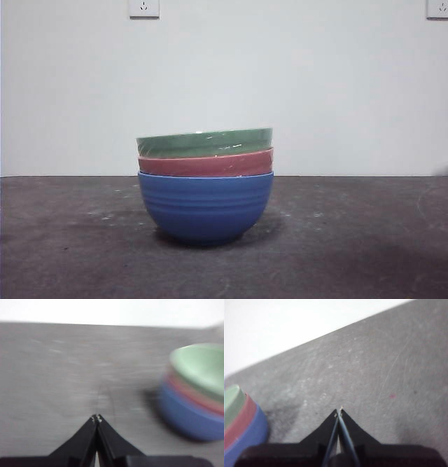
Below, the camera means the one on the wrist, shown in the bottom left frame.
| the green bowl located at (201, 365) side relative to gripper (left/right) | right |
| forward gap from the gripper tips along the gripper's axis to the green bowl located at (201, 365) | 8.6 inches |
